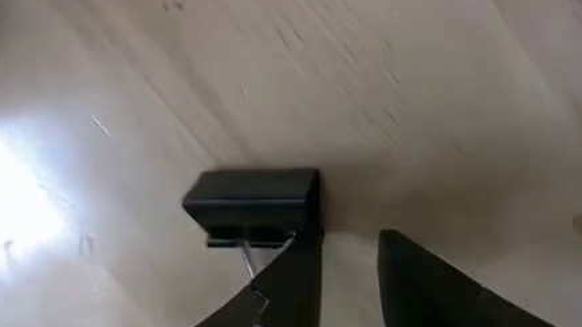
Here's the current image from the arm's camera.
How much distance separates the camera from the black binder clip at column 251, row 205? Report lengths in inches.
~3.6 in
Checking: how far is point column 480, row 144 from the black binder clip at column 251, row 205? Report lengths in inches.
~1.9 in
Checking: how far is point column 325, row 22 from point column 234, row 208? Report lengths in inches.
~1.7 in
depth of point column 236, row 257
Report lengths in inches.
~4.3 in
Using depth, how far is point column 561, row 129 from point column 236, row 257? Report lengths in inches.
~3.1 in
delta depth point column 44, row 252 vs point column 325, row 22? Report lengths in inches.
~1.7 in
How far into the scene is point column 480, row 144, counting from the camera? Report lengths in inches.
~3.3 in
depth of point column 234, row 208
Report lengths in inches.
~3.7 in
